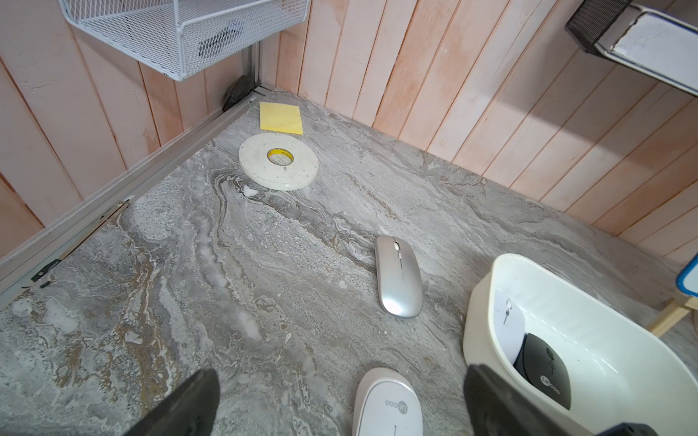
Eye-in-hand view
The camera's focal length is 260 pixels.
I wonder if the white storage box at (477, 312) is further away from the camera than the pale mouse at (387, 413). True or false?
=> true
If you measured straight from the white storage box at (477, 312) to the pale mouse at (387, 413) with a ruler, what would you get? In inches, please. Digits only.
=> 5.7
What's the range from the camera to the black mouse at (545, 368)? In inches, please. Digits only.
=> 11.0
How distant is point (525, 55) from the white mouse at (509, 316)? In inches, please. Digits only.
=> 16.6
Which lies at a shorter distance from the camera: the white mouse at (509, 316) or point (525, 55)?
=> white mouse at (509, 316)
